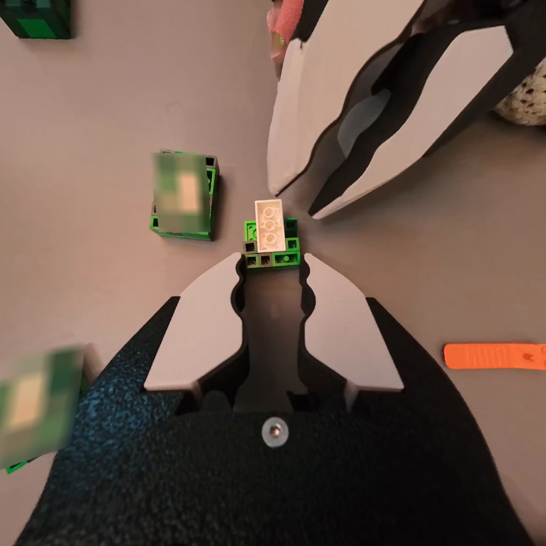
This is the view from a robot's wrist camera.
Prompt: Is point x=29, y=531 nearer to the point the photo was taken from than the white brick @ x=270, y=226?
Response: yes

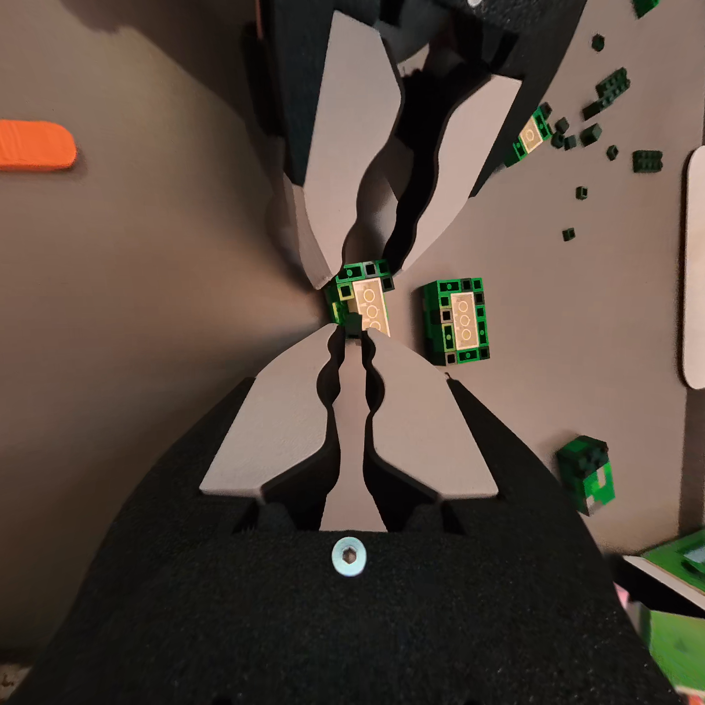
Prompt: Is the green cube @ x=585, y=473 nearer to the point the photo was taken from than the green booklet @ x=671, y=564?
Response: yes

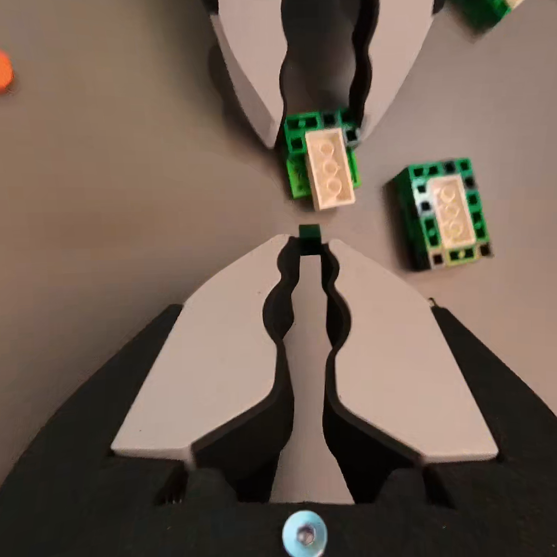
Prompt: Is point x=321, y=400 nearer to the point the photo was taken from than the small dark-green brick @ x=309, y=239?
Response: no

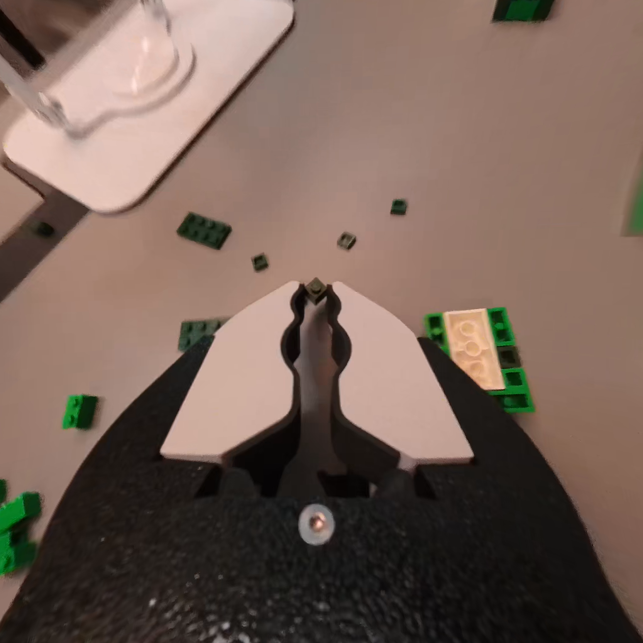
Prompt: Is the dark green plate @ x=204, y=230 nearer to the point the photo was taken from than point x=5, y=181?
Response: yes

